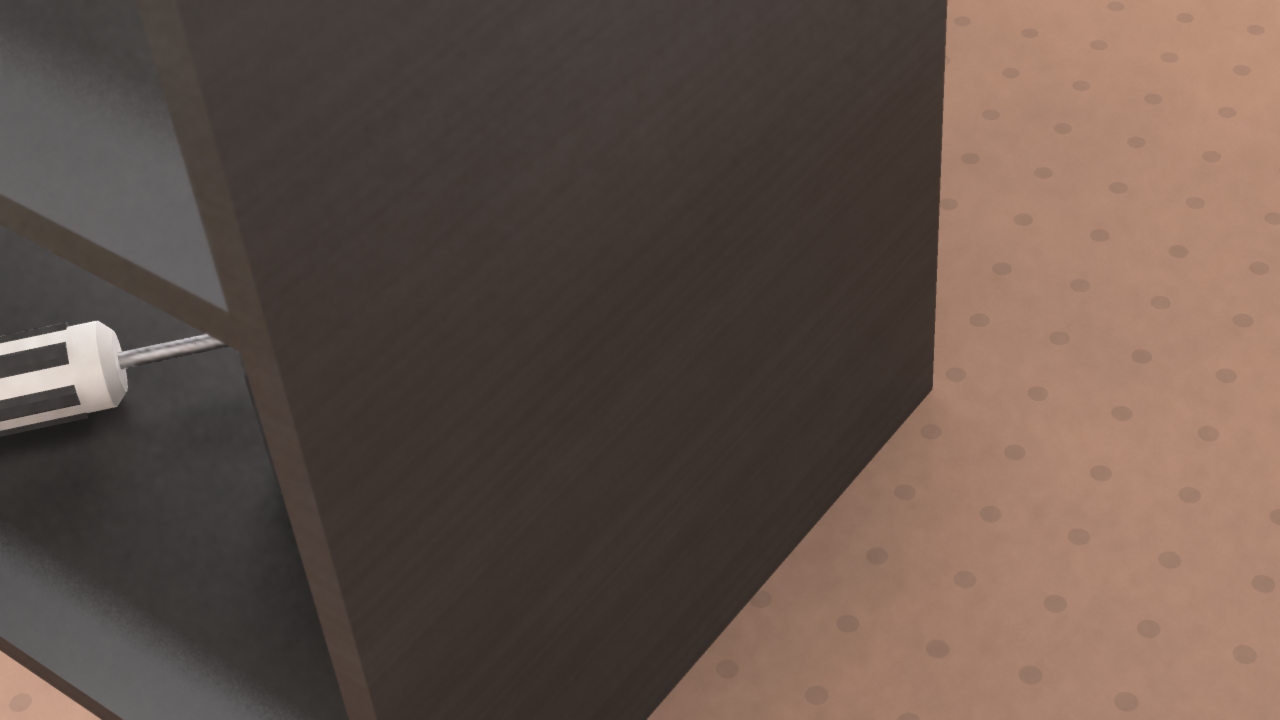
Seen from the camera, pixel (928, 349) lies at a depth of 47.2 centimetres.
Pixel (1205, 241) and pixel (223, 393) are 24.9 centimetres apart.
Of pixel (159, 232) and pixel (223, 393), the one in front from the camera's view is pixel (159, 232).
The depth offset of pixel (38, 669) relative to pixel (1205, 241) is -7.6 centimetres.
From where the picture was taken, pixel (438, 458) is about 31.8 centimetres away.
